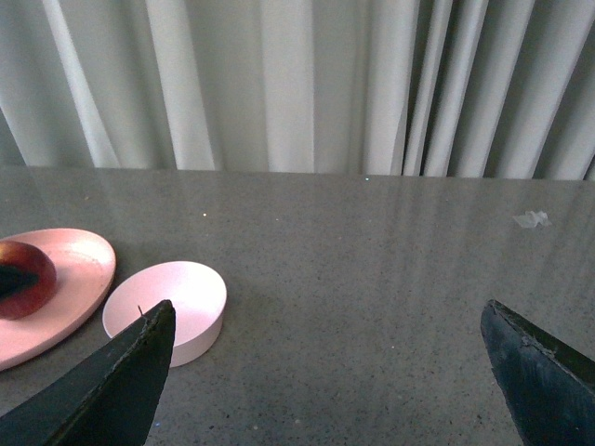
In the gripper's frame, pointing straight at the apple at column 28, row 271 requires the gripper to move down.
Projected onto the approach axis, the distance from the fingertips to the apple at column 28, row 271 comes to 242 mm.
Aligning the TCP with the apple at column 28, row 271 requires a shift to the left.
